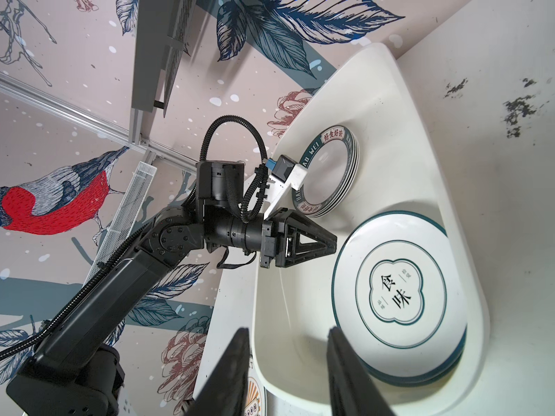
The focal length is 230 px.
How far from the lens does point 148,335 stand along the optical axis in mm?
765

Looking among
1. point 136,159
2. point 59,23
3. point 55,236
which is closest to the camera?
point 59,23

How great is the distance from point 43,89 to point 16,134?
0.145 meters

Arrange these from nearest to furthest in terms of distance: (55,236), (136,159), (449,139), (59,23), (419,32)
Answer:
(449,139), (419,32), (59,23), (55,236), (136,159)

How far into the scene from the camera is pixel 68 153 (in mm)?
761

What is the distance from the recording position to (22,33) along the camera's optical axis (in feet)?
1.893

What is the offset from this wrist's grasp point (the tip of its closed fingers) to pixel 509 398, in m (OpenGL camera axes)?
(0.188, -0.098, -0.090)

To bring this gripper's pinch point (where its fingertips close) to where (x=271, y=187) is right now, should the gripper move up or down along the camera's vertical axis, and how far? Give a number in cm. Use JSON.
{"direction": "up", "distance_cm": 7.7}

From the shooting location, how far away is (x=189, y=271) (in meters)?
0.866

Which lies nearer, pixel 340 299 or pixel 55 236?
pixel 340 299

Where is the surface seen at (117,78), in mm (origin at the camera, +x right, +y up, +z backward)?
(-426, 325, -639)

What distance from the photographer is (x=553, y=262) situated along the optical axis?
0.186 meters

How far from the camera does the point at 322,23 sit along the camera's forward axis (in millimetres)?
425

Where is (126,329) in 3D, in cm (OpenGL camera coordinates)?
(-46.0, -34.7, -74.0)

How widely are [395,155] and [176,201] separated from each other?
0.782 metres

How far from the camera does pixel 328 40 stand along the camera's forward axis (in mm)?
448

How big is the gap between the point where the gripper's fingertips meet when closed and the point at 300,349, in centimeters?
34.0

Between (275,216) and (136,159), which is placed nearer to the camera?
(275,216)

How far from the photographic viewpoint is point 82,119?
77.7 cm

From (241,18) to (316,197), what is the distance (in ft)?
1.168

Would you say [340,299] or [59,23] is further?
[59,23]

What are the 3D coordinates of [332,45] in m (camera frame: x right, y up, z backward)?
(0.110, 0.302, -0.455)

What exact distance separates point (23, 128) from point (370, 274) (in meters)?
1.008

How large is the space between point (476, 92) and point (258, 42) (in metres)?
0.399

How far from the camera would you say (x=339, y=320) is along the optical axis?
332 millimetres

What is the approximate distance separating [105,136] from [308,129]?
0.724m

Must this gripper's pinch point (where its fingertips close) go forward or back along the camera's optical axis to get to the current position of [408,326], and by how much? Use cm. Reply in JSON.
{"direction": "forward", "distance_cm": 16.4}
